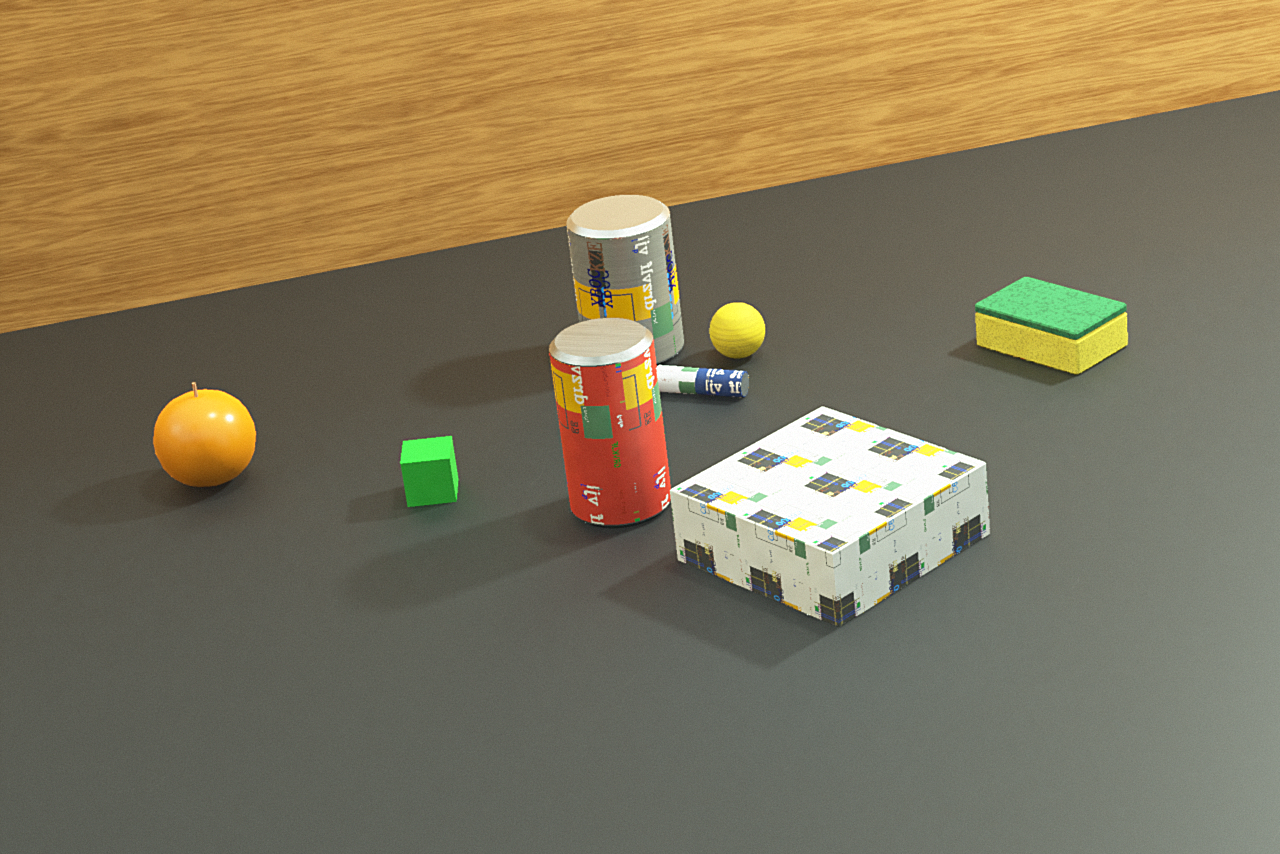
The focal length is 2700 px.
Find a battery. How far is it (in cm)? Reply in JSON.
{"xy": [703, 381], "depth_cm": 188.4}
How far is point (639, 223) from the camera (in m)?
1.901
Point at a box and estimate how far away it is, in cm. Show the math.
Pixel: (831, 514)
Endpoints: (719, 577), (950, 451)
Apparent span = √((950 - 719)² + (577 - 451)²) = 263 px
Real span ≈ 16.3 cm
Depth = focal length × real span / apparent span = 2700 × 16.3 / 263 = 167.3 cm
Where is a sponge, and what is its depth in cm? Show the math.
Pixel: (1051, 325)
Endpoints: (975, 305), (1125, 345)
Apparent span = √((1125 - 975)² + (345 - 305)²) = 155 px
Real span ≈ 10.8 cm
Depth = focal length × real span / apparent span = 2700 × 10.8 / 155 = 188.1 cm
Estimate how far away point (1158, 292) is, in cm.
196.6
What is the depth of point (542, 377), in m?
1.951
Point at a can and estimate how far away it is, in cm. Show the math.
Pixel: (610, 422)
Endpoints: (598, 319), (623, 527)
Apparent span = √((623 - 598)² + (527 - 319)²) = 209 px
Real span ≈ 13.3 cm
Depth = focal length × real span / apparent span = 2700 × 13.3 / 209 = 171.8 cm
